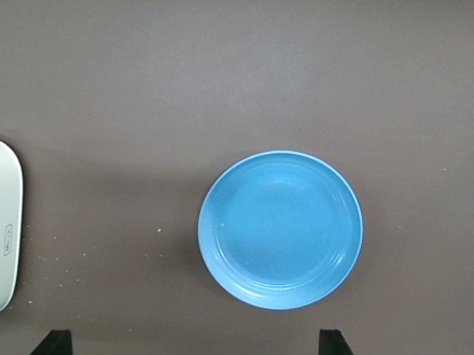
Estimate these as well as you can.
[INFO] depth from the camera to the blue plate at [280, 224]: 0.524 m
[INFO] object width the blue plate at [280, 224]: 0.198 m
